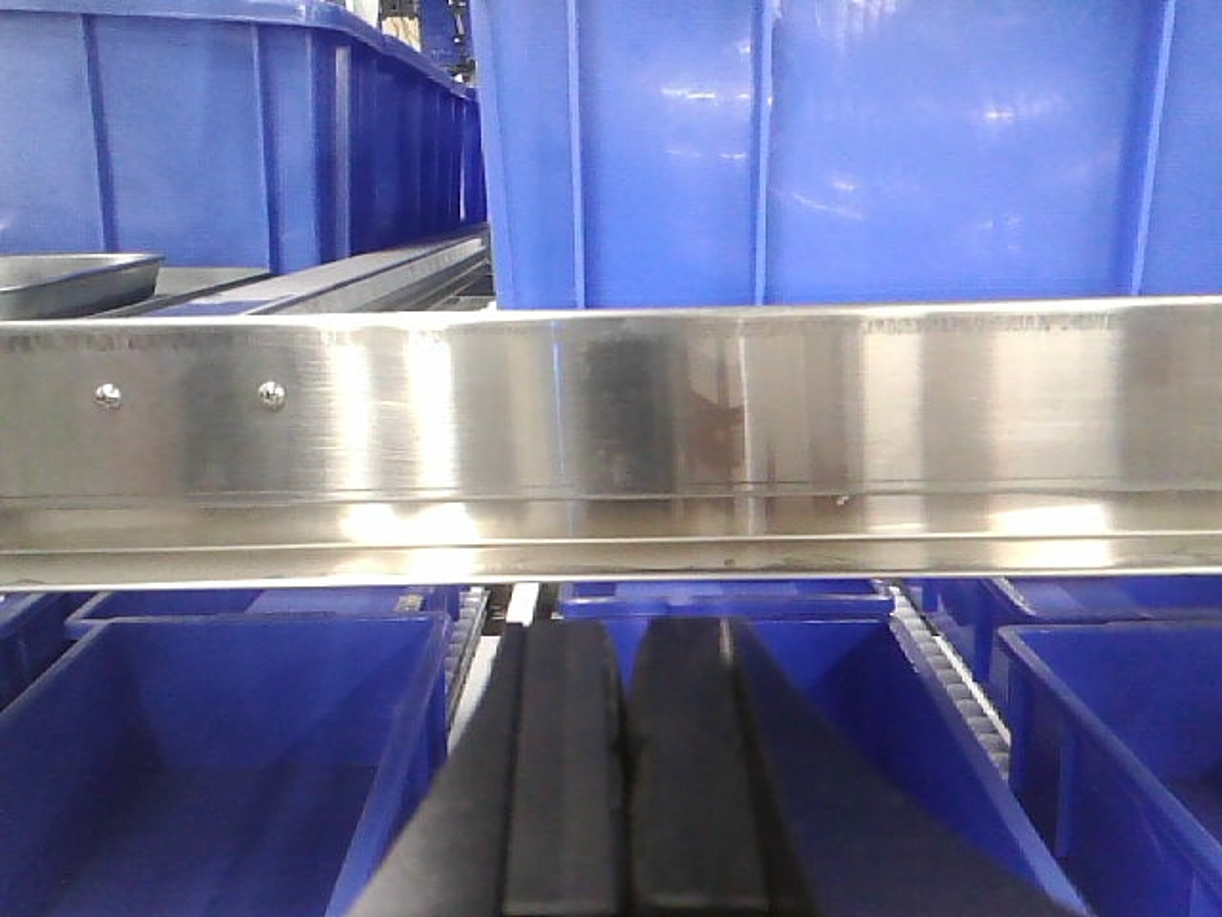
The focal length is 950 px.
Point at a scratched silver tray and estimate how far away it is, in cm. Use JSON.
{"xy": [121, 276], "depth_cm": 48.7}
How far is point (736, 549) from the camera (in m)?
0.35
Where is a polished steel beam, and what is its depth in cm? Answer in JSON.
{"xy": [1041, 438], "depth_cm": 33.0}
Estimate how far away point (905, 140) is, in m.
0.34
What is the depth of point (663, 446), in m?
0.34
